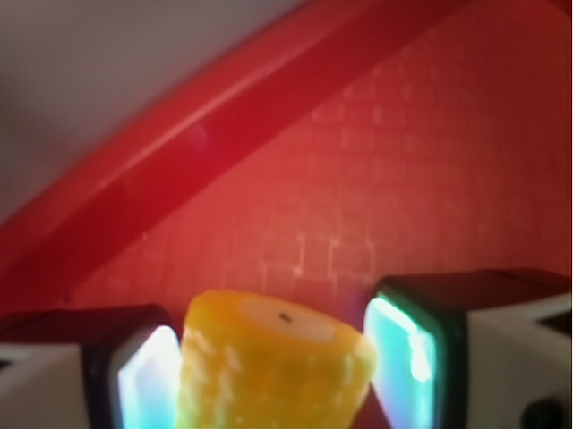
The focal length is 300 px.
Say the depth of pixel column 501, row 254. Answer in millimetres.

68 millimeters

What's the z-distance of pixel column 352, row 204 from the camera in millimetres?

74 millimeters

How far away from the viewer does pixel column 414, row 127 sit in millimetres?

78 millimeters

